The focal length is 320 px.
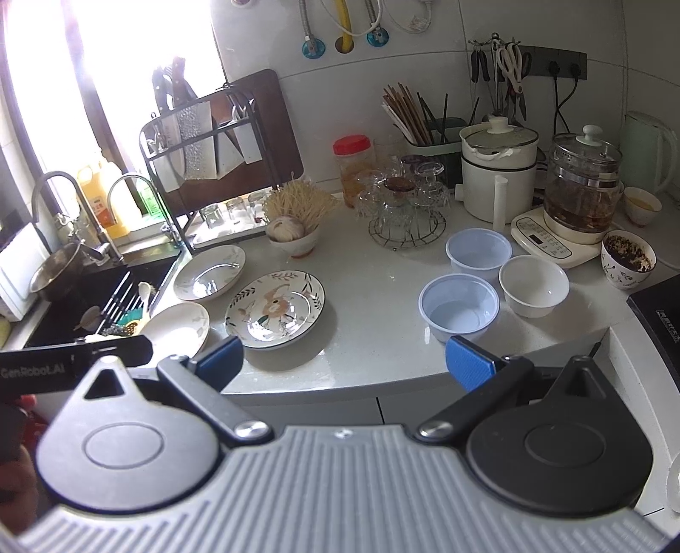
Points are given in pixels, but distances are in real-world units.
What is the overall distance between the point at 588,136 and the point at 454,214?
1.165 feet

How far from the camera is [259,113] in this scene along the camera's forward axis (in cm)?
65.0

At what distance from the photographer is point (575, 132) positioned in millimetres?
720

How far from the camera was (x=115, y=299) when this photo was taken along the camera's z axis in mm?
754

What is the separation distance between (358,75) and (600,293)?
2.324 ft

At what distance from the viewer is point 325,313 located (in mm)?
526

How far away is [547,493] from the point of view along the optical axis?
3.2 centimetres

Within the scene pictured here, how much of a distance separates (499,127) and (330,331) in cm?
51.4

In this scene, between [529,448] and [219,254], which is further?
[219,254]

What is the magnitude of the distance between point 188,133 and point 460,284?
637 millimetres

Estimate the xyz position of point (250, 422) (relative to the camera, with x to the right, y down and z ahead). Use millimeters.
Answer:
(-20, 33, 58)

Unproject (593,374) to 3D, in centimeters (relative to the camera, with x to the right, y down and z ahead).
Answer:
(7.3, 3.3, 6.6)

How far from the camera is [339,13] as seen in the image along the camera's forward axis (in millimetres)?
533

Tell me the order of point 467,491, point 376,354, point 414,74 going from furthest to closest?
point 414,74 → point 376,354 → point 467,491

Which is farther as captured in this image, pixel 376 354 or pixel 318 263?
pixel 318 263

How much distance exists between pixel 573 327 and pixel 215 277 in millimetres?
711

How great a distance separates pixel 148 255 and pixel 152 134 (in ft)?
1.363

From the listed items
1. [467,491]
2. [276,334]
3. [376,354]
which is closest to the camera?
[467,491]

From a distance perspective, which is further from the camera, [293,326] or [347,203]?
[347,203]

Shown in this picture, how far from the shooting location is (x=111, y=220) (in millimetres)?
879

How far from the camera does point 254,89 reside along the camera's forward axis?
657 millimetres

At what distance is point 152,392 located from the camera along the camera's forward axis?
0.074 metres

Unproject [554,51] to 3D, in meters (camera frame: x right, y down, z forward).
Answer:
(0.583, -0.586, 0.575)
